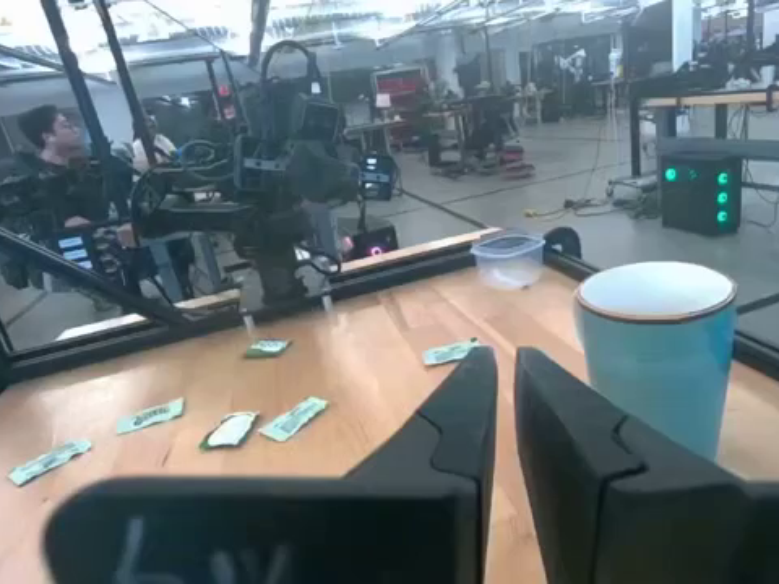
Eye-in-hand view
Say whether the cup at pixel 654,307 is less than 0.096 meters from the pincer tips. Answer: No
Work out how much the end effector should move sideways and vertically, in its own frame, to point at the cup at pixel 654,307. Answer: Right: 0.108 meters, then down: 0.061 meters
